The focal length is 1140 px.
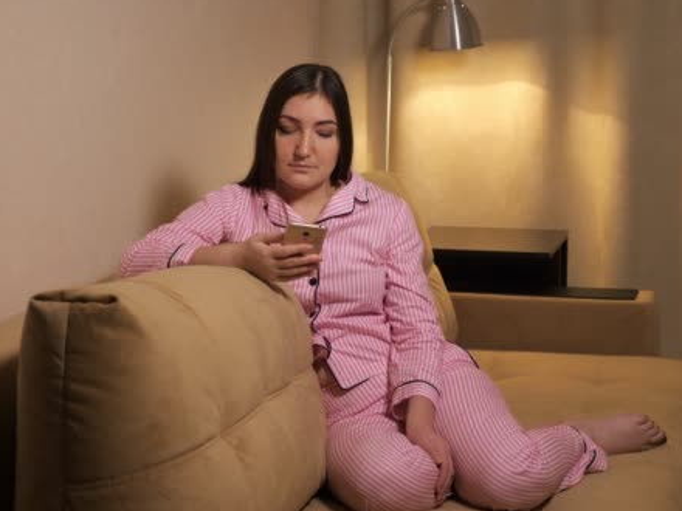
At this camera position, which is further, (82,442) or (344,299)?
(344,299)

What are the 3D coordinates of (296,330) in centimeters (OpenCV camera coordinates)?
(-7, 11, 171)

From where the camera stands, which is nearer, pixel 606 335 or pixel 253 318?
pixel 253 318

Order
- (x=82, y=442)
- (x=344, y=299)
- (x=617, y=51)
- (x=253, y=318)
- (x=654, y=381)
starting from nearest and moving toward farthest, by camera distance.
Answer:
(x=82, y=442), (x=253, y=318), (x=344, y=299), (x=654, y=381), (x=617, y=51)

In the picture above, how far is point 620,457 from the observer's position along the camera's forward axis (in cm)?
201

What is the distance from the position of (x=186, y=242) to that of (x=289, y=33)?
1.45m

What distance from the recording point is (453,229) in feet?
11.2

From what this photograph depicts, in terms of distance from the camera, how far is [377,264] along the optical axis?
2.06 metres

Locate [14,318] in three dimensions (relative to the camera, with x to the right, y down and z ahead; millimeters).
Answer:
(-482, 93, 1662)

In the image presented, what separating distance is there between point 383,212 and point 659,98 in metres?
1.52

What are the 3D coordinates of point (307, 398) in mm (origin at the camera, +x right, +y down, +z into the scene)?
(-50, 213, 1689)

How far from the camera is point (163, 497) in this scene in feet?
4.12

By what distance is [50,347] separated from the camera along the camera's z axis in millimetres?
1226

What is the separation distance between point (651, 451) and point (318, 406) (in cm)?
68

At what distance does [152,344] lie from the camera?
127cm

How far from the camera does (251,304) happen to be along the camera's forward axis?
5.17ft

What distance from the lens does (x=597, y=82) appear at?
340cm

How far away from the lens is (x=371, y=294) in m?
2.03

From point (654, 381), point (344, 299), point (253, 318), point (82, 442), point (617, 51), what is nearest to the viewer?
point (82, 442)

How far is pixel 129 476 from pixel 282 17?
213 cm

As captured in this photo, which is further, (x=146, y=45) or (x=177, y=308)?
(x=146, y=45)

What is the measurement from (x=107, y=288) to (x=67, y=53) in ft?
2.61

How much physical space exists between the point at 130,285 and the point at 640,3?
7.75 feet
